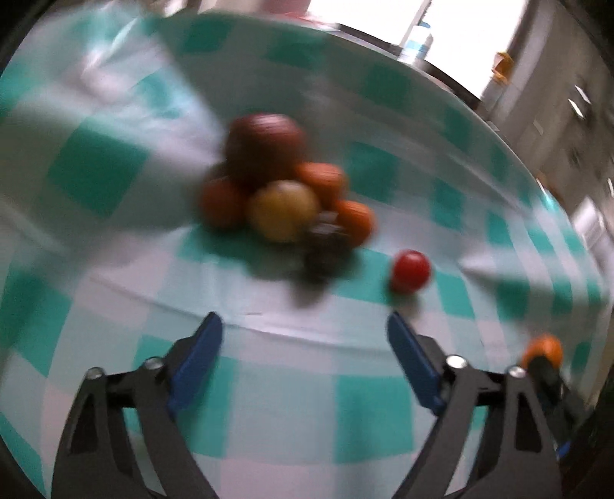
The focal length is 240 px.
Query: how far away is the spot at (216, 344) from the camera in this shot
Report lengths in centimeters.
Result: 10.1
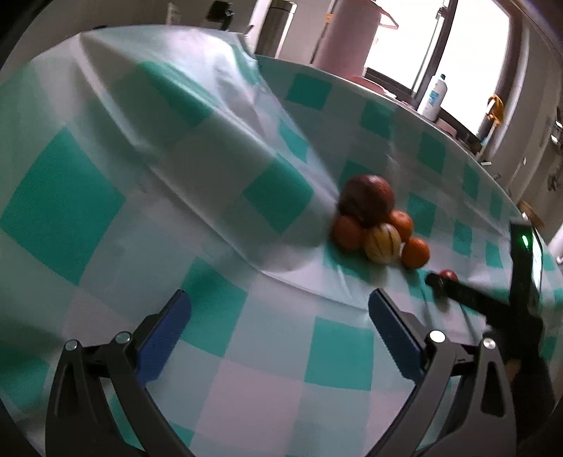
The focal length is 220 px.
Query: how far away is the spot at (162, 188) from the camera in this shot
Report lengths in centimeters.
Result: 11.1
